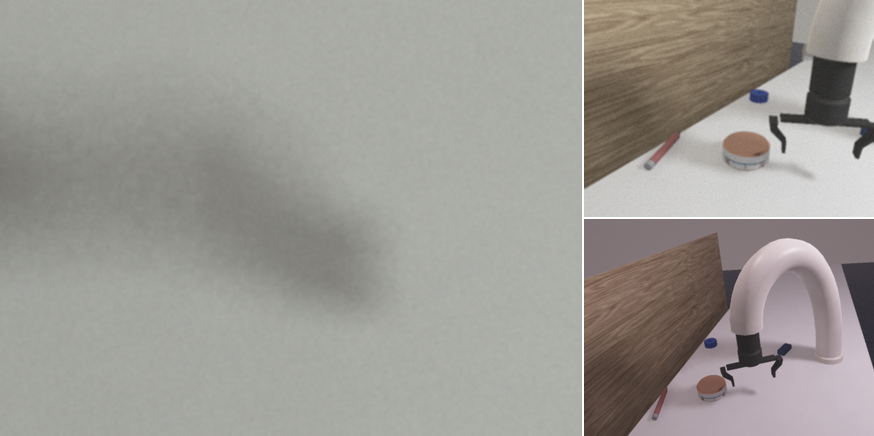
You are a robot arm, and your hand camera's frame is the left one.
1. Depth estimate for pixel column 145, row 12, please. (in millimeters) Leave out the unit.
177
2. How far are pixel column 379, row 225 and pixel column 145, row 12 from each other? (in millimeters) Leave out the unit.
61
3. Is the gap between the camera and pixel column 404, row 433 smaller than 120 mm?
No
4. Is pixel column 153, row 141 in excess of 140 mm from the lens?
Yes
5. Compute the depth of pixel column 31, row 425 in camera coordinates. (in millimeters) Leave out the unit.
213
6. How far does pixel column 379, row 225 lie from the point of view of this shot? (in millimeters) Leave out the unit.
191
